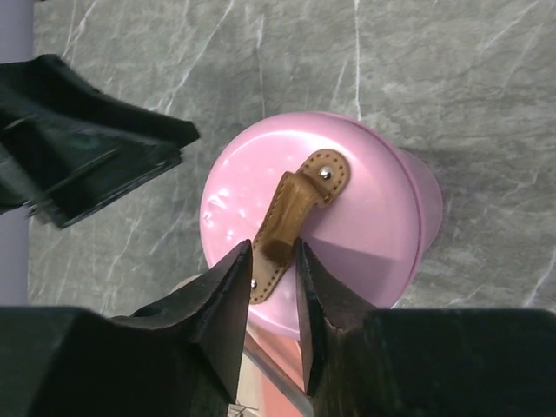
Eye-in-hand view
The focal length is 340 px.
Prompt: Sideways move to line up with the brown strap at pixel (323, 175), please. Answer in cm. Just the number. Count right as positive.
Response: 2.1

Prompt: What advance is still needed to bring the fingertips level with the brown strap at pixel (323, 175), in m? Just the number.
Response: 0.018

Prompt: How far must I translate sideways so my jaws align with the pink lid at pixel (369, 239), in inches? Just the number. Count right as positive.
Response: 1.6

